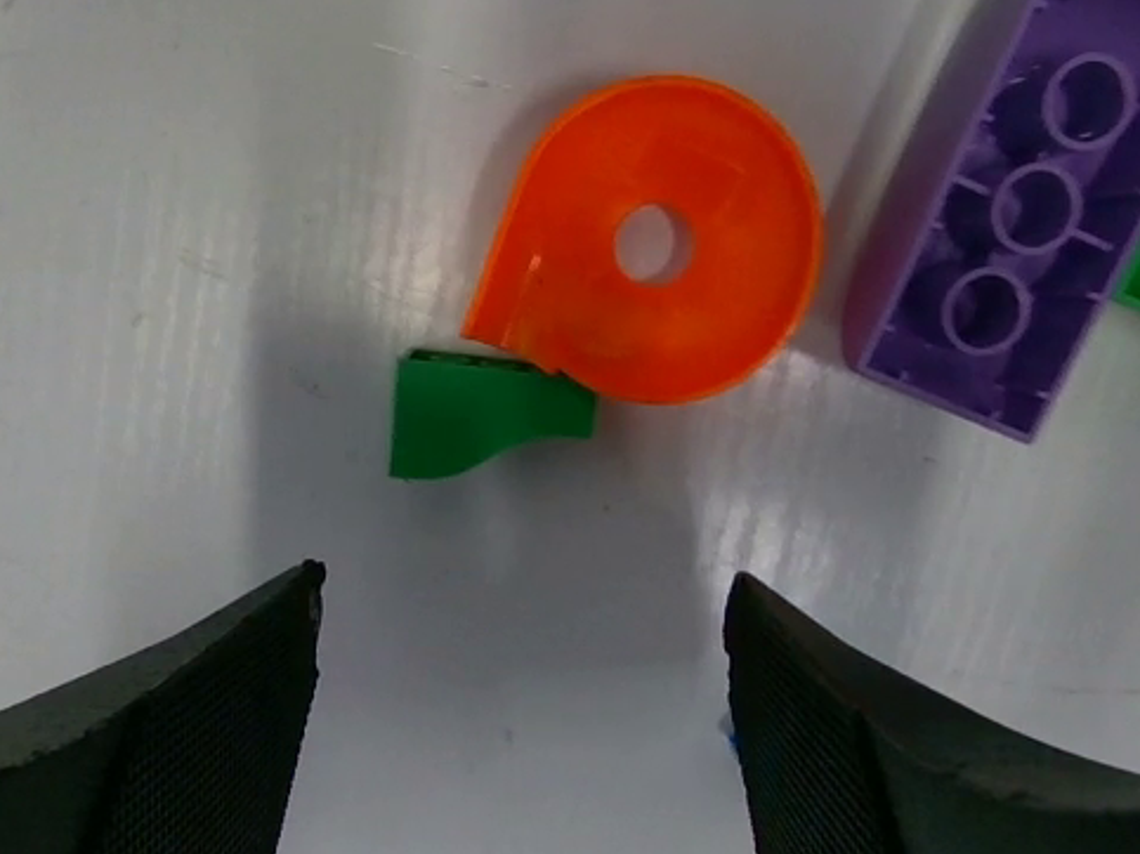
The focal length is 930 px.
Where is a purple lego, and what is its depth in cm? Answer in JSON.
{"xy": [1065, 112], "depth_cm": 13.7}
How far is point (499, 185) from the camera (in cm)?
15.1
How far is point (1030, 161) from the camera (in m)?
0.14
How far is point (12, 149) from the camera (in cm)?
14.7
